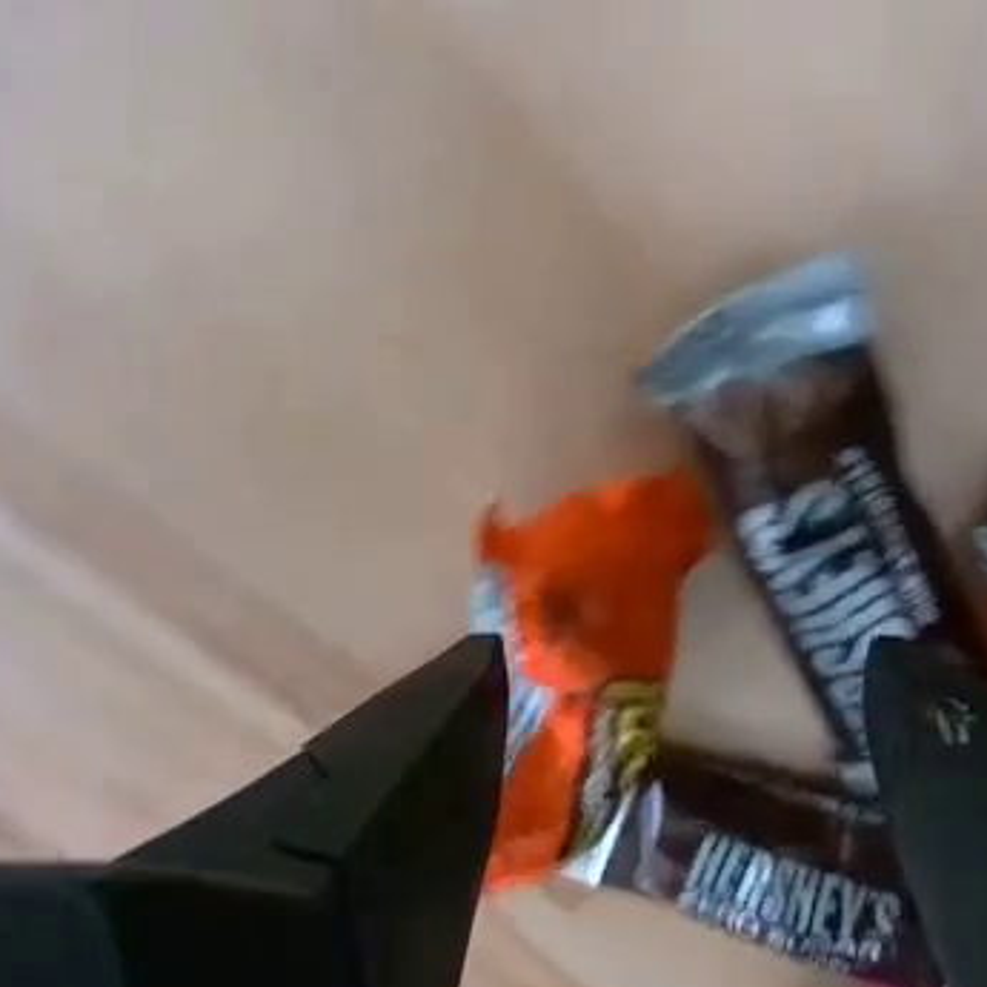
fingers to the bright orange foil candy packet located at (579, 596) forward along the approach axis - 1.3 centimetres
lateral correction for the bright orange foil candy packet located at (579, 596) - left
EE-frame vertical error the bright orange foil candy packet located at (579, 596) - 0.6 centimetres up
